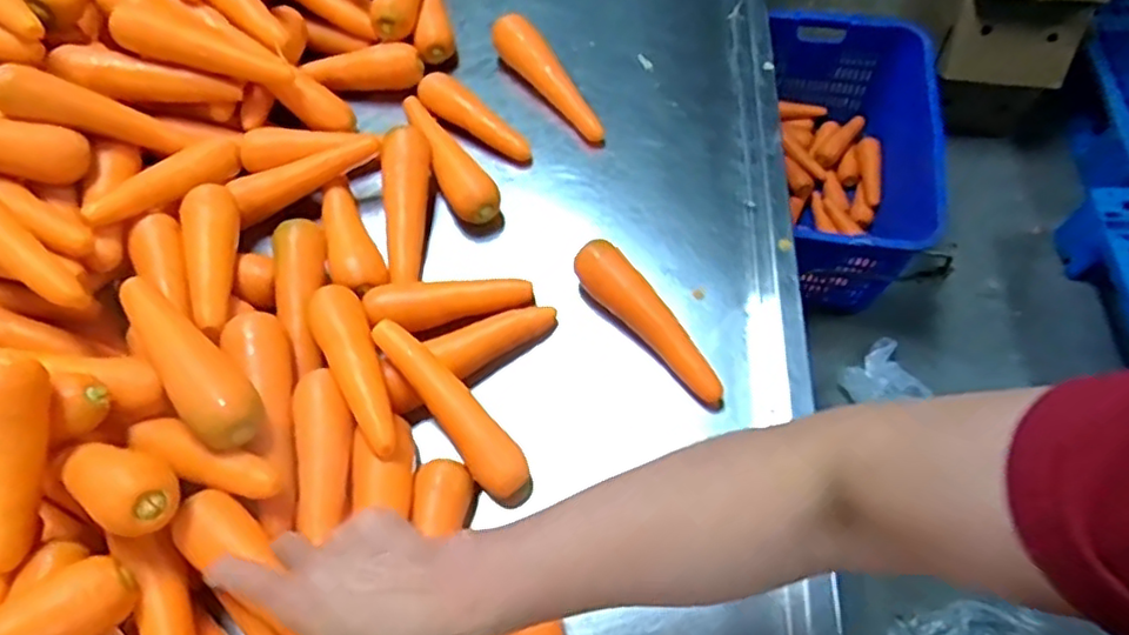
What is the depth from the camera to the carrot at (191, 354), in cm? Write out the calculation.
Edges: (124, 281), (248, 442)
Real size parallel to the image plane ~ 15.4 cm
Size in pixels = sqrt((248 - 124)**2 + (442 - 281)**2) = 203 px
Focal length ~ 710 px
Depth = focal length * real size / size in pixels = 710 * 15.4 / 203 = 53.9 cm
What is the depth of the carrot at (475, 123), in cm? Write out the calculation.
Edges: (422, 79), (530, 162)
Real size parallel to the image plane ~ 14.0 cm
Size in pixels = sqrt((530 - 422)**2 + (162 - 79)**2) = 136 px
Depth = focal length * real size / size in pixels = 710 * 14.0 / 136 = 73.1 cm
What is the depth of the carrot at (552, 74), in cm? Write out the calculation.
Edges: (496, 19), (605, 139)
Real size parallel to the image plane ~ 17.1 cm
Size in pixels = sqrt((605 - 496)**2 + (139 - 19)**2) = 162 px
Depth = focal length * real size / size in pixels = 710 * 17.1 / 162 = 74.9 cm
